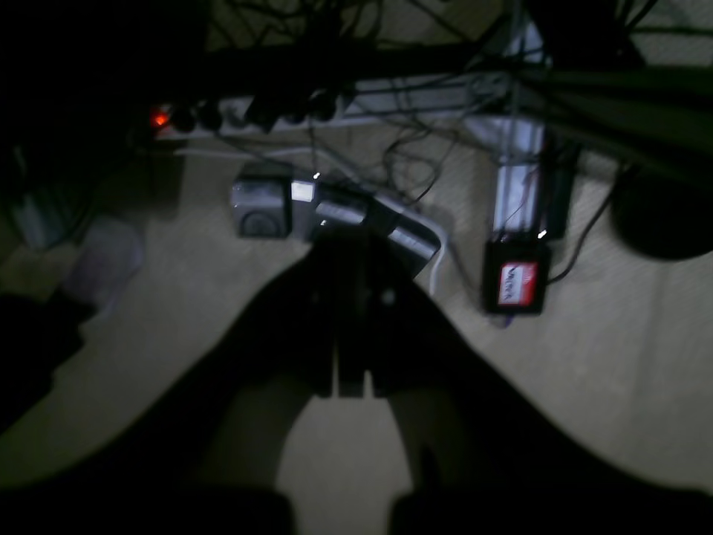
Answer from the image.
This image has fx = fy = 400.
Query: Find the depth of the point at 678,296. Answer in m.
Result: The point at 678,296 sits about 0.330 metres away.
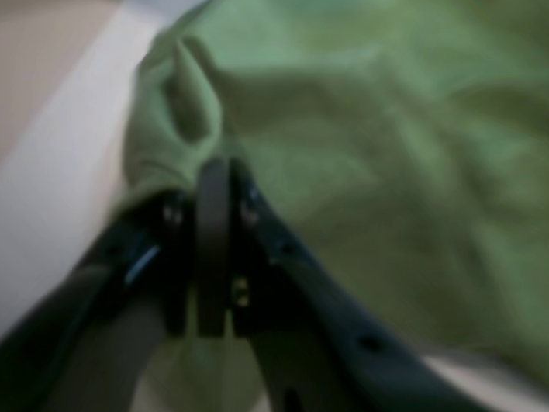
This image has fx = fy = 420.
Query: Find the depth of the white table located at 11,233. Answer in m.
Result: The white table located at 11,233 sits about 0.244 metres away.
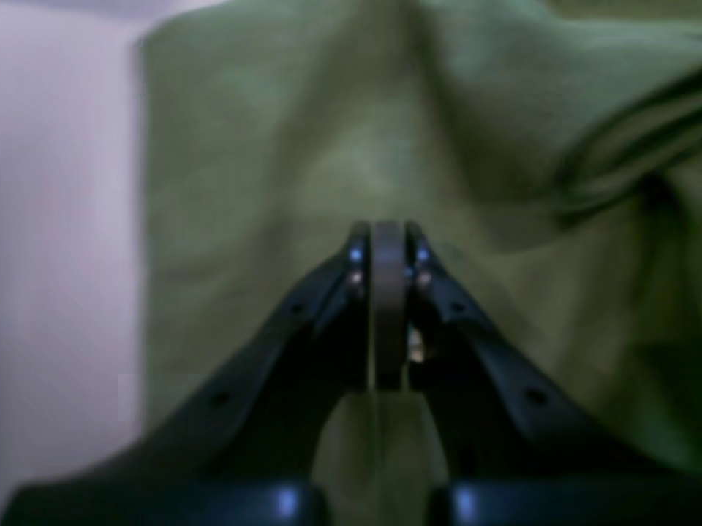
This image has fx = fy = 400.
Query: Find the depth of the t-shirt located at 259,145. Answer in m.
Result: The t-shirt located at 259,145 sits about 0.157 metres away.
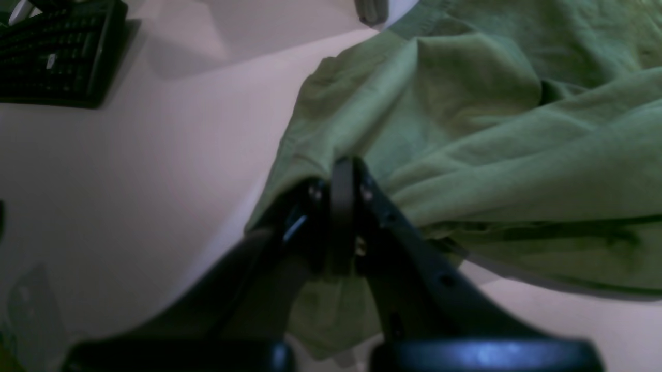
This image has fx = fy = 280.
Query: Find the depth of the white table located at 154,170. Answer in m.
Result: The white table located at 154,170 sits about 0.265 metres away.
